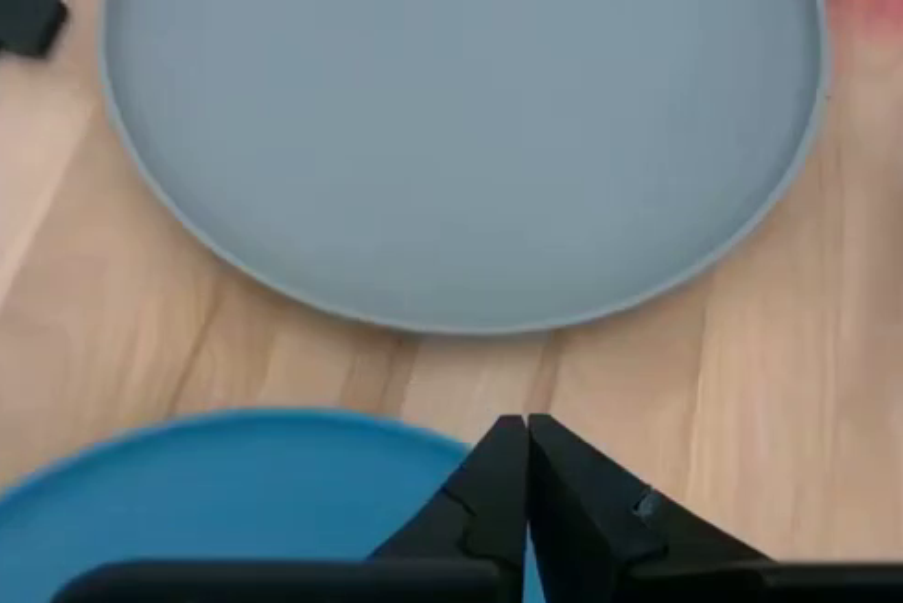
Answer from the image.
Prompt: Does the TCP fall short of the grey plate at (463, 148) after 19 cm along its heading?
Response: No

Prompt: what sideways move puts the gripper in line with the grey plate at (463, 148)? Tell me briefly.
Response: 1.1 cm left, more or less.

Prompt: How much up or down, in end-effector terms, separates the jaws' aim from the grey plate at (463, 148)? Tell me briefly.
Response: 4.3 cm up in the wrist view.

